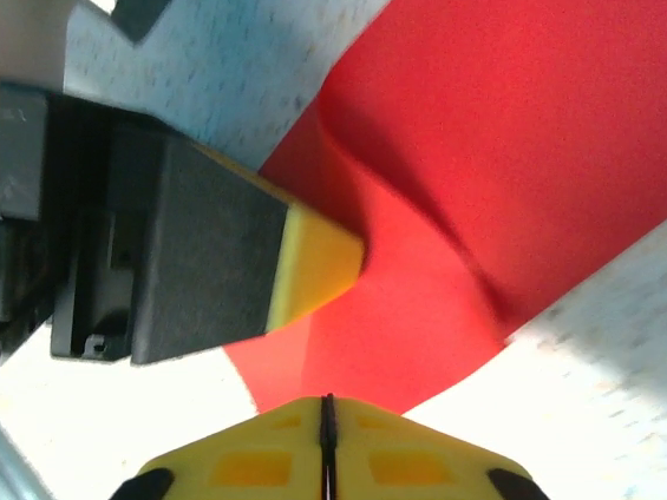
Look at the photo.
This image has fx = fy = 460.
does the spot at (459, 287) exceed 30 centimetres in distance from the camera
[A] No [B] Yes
A
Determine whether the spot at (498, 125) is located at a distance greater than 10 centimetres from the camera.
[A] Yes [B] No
A
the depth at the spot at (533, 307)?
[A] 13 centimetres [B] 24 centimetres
A
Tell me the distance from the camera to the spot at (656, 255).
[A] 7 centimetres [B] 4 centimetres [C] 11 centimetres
C
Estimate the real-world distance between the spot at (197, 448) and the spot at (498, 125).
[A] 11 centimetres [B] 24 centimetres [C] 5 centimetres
A
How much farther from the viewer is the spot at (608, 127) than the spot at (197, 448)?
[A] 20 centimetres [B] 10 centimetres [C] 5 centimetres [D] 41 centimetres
C
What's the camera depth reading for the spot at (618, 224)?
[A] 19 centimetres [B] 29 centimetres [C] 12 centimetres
C
